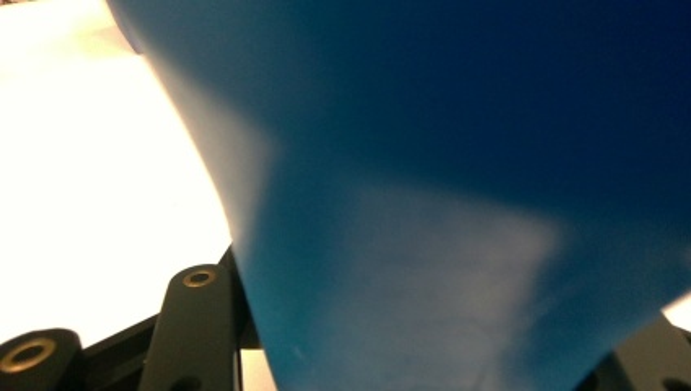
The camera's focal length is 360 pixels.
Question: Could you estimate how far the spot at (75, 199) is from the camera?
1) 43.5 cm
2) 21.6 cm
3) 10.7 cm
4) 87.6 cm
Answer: 2

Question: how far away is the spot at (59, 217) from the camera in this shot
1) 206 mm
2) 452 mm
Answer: 1

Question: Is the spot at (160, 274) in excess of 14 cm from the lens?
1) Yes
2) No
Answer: 1

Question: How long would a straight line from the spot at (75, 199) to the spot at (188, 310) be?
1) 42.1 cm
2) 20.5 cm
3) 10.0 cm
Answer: 2

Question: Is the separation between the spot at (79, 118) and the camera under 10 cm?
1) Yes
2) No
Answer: 2

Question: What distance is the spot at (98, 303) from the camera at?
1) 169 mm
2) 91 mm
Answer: 1

